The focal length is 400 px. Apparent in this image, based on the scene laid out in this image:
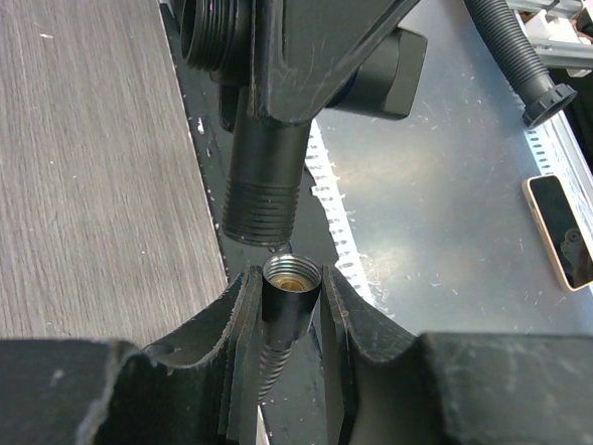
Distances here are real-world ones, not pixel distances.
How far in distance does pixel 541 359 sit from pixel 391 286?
1.165 feet

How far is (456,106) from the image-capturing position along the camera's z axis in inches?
20.01

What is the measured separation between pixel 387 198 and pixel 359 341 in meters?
0.347

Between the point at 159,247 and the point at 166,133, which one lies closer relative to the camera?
the point at 159,247

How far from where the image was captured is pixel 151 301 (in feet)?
0.943

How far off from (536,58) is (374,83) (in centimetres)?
57.3

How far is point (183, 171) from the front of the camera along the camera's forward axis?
329mm

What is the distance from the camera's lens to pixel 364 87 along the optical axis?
0.104 meters

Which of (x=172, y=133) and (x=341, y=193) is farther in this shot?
(x=341, y=193)

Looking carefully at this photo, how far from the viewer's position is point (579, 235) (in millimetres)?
518

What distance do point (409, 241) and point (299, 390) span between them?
186 mm

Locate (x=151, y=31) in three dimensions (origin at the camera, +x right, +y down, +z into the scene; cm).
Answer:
(-13.2, -17.3, 35.8)

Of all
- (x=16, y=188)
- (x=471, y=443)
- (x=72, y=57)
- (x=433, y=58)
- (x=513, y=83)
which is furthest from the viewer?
(x=513, y=83)

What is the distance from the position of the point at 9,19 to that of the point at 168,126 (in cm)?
14.1

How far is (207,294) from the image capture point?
30.5 cm

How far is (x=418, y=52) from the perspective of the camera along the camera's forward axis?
0.354 feet

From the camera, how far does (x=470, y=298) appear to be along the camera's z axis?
41.4cm

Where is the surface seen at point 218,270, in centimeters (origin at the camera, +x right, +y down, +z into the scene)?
(-6.2, 3.8, 31.5)

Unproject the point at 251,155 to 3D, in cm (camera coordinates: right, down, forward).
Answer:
(-1.1, -1.7, 9.8)

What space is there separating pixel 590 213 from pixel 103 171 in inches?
24.53

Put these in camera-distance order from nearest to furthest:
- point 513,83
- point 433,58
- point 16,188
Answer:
point 16,188 → point 433,58 → point 513,83

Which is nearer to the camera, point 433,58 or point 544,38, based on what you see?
point 433,58

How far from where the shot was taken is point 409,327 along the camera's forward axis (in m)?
0.370
